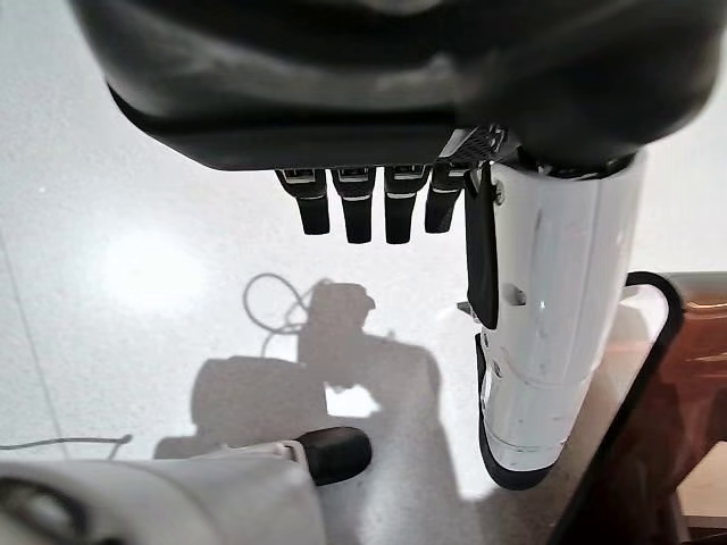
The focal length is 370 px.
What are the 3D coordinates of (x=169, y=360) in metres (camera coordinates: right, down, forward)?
(-0.269, 0.122, 0.486)

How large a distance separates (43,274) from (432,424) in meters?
0.571

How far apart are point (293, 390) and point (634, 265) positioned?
0.592 metres

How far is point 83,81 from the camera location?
0.598 meters

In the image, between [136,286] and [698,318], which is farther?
[136,286]

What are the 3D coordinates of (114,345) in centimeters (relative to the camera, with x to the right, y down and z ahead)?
(-34.3, 10.3, 48.5)

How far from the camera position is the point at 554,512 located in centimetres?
48.2

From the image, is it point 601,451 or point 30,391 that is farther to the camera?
point 30,391

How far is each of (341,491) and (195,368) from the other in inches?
9.62

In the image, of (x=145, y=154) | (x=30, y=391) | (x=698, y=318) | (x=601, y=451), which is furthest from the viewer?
(x=145, y=154)

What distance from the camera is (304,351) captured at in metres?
0.509

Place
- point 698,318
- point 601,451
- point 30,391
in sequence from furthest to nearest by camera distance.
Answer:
point 30,391 > point 601,451 > point 698,318

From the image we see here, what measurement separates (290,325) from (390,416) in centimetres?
18.5

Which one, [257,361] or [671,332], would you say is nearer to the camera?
[671,332]

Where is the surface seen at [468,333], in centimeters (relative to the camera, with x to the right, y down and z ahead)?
(14.1, 9.7, 54.6)

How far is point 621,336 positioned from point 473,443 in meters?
0.302

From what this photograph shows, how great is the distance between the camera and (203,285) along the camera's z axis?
0.523m

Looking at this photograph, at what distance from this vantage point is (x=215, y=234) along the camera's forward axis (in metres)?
0.550

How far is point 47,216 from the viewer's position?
1.730 feet

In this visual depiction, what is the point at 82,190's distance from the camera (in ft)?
1.789

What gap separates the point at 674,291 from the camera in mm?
228

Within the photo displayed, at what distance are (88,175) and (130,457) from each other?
0.408 m

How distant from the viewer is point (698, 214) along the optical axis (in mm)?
672
